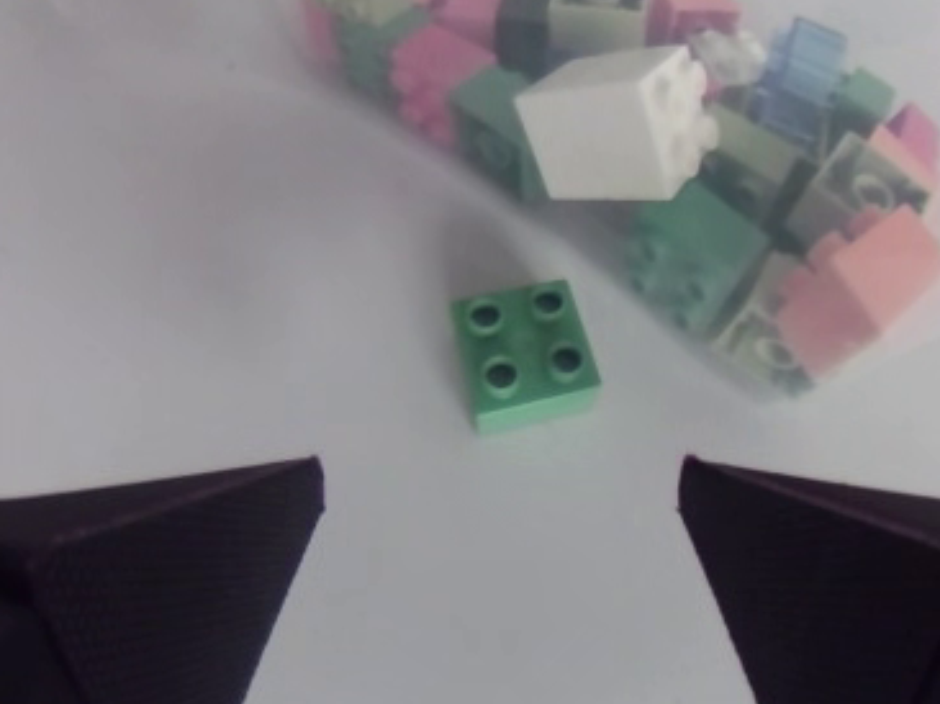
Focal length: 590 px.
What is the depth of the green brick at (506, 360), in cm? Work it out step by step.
Real size ≈ 3.0 cm
Endpoints: (462, 370), (585, 343)
Size in the image = √((585 − 462)² + (370 − 343)²) = 126 px
Distance from the camera = focal length × real size ÷ size in the image = 590 × 3.0 ÷ 126 = 14.0 cm
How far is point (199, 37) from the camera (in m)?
0.237
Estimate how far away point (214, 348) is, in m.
0.162
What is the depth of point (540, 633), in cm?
12.9
